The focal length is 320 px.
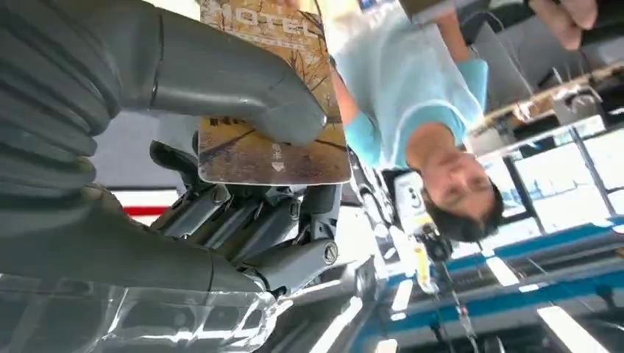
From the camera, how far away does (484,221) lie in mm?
756

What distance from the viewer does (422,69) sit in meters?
0.846

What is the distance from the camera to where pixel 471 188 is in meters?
0.746

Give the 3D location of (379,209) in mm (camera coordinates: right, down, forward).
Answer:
(451, 210, 2151)

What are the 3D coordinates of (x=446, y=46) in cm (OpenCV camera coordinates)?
(36.0, -35.7, 85.2)

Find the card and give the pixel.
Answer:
(254, 162)

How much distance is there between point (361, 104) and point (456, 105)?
0.257 metres

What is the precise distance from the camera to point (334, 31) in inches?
35.99

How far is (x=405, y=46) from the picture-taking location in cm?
86.2

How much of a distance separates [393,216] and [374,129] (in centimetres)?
134.0

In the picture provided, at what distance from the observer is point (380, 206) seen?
2.145 meters

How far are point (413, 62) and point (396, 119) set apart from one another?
0.520ft

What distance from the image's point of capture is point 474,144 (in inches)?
111.72

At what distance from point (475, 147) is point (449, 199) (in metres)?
2.381

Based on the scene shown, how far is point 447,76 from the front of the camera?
2.752 ft
